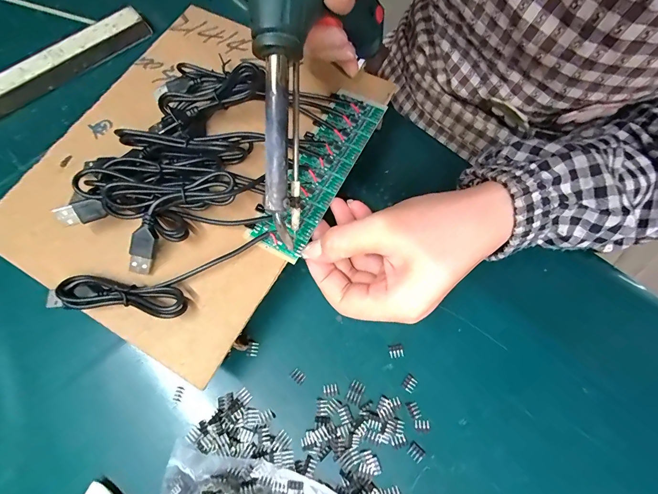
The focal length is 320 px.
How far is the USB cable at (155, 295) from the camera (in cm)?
20.5
